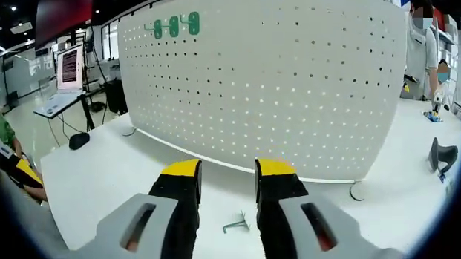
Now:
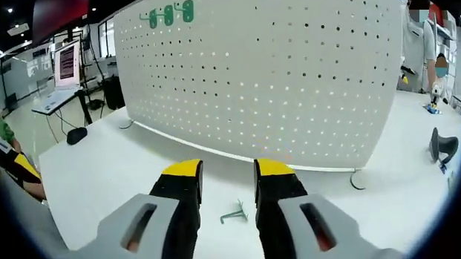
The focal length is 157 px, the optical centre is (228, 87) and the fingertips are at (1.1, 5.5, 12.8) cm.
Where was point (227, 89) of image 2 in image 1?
[232, 104]
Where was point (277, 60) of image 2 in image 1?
[282, 76]
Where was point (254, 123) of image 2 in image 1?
[258, 137]
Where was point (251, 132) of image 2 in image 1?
[254, 145]
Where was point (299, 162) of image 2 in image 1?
[300, 174]
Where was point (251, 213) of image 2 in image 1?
[253, 223]
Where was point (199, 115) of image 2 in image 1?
[203, 127]
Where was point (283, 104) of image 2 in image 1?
[287, 119]
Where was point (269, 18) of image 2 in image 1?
[275, 35]
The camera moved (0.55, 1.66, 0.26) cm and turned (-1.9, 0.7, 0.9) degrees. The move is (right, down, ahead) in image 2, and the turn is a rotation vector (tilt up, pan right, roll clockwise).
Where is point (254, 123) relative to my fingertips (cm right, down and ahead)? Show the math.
Match in image 1: (258, 137)
Lens distortion: small
With the camera's turn undone = (258, 137) rotated by (1.9, -0.7, -0.9) degrees = (256, 131)
Parallax in y = 131 - 123 = 8 px, too small to triangulate
Depth ≈ 28.4 cm
Right of the camera ≈ 5.0 cm
Down from the camera ≈ 6.8 cm
From the fingertips = (right, down, depth) - fingertips = (5.0, 6.8, 28.4) - (1.1, 5.5, 12.8) = (3.9, 1.3, 15.6) cm
Would closing now pinch that exact spot? no
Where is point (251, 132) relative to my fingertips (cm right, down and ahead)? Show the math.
Match in image 1: (254, 145)
Lens distortion: small
With the camera's turn undone = (254, 145) rotated by (1.9, -0.7, -0.9) degrees = (253, 139)
Parallax in y = 139 - 132 = 7 px, too small to triangulate
Depth ≈ 29.4 cm
Right of the camera ≈ 4.5 cm
Down from the camera ≈ 8.8 cm
From the fingertips = (right, down, depth) - fingertips = (4.5, 8.8, 29.4) - (1.1, 5.5, 12.8) = (3.4, 3.3, 16.6) cm
Would closing now pinch that exact spot? no
